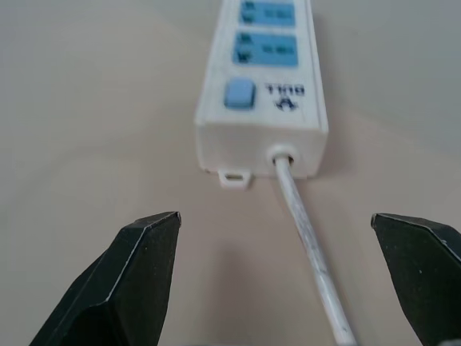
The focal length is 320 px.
width of the blue switch (metres) = 0.014
